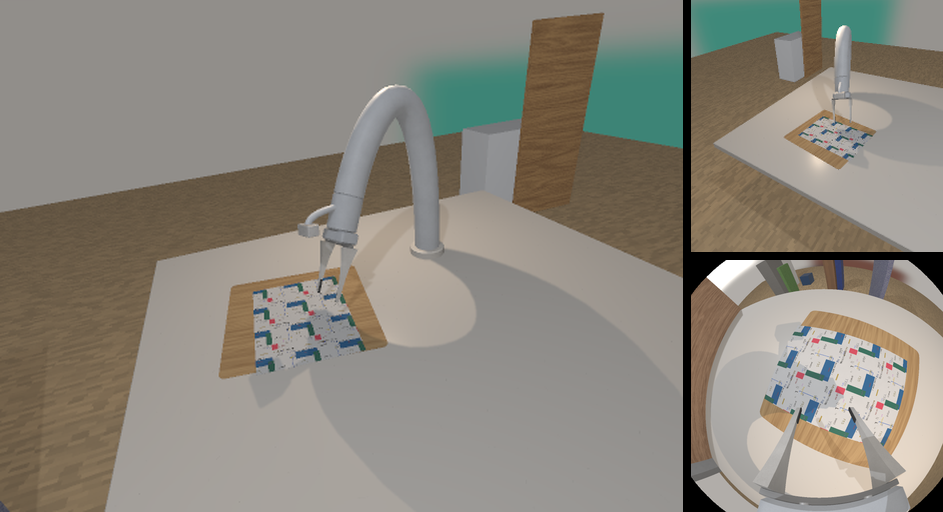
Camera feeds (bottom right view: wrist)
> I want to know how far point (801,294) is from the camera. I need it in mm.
254 mm.
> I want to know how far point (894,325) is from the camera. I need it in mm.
173 mm.
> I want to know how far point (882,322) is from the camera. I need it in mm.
181 mm.
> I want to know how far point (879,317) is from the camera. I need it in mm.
185 mm.
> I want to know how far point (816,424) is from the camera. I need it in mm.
180 mm.
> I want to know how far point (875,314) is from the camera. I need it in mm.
188 mm.
